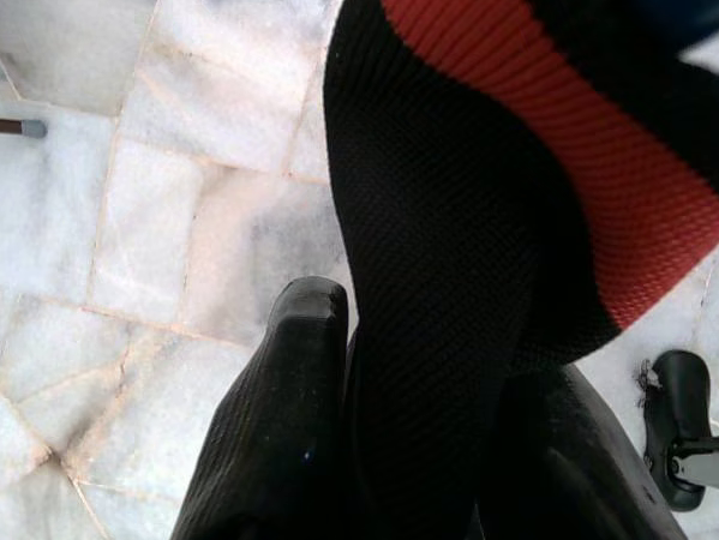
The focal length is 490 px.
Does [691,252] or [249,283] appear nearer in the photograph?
[691,252]

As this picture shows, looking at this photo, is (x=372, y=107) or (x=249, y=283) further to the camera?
(x=249, y=283)

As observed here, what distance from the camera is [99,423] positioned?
690mm

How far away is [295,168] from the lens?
2.301 feet

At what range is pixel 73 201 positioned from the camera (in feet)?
2.44

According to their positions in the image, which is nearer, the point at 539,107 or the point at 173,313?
the point at 539,107

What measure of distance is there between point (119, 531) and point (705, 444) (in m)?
0.77

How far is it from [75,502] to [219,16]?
2.401 ft

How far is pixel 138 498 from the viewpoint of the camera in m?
0.68

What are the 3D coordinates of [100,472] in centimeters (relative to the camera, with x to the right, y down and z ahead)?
(-36.2, 28.3, 68.4)

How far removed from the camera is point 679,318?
64.0 cm

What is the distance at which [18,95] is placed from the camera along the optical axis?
759 millimetres

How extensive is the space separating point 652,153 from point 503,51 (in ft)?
0.08

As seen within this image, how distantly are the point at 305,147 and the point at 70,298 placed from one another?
1.393ft

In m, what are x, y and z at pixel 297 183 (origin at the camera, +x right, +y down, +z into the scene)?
(-0.090, -0.126, 0.701)

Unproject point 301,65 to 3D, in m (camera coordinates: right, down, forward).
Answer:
(-0.084, -0.299, 0.703)

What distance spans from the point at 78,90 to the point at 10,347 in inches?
15.99

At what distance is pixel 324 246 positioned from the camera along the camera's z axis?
69.6 cm

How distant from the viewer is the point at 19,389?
733 mm

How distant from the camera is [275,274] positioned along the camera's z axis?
70.5 centimetres

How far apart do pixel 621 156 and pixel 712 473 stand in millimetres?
633
